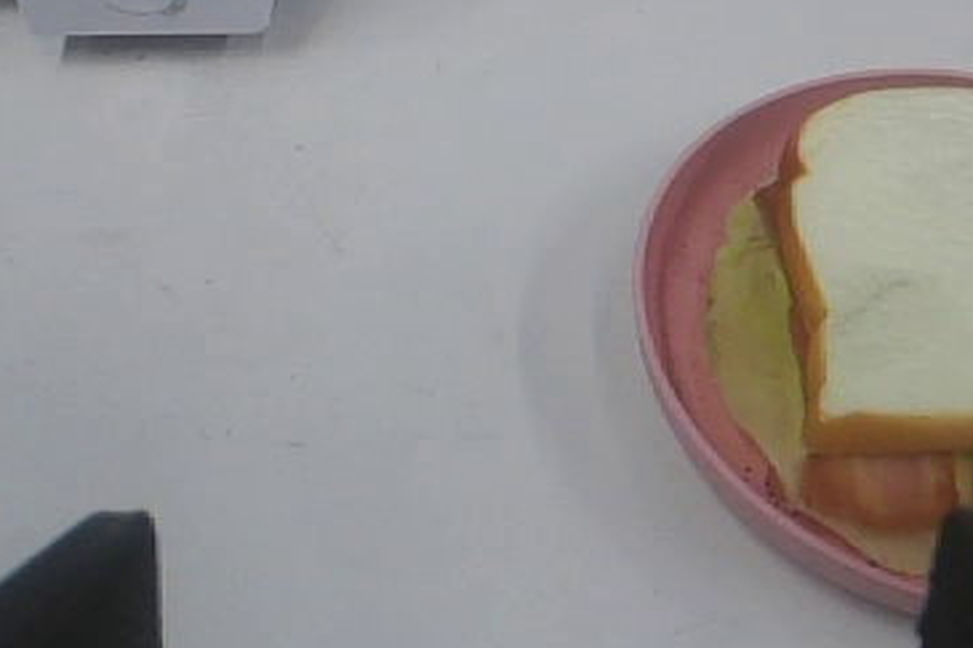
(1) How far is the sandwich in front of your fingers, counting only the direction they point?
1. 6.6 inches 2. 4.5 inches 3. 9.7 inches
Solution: 3. 9.7 inches
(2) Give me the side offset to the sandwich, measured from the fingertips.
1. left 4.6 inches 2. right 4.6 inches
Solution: 2. right 4.6 inches
